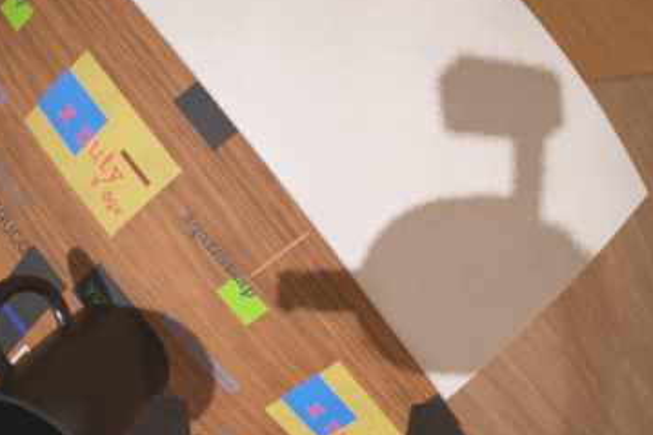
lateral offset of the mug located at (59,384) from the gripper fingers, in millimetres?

For the mug located at (59,384): 100 millimetres to the left.

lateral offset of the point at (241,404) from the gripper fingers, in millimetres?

For the point at (241,404): 38 millimetres to the left.

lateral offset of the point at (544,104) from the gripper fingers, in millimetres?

For the point at (544,104): 138 millimetres to the right.

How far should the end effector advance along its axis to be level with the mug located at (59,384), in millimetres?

30 millimetres ahead.

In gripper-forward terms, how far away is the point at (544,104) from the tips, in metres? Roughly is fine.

The point at (544,104) is 0.12 metres ahead.

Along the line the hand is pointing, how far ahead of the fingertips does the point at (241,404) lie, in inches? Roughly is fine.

Estimated 5 inches.

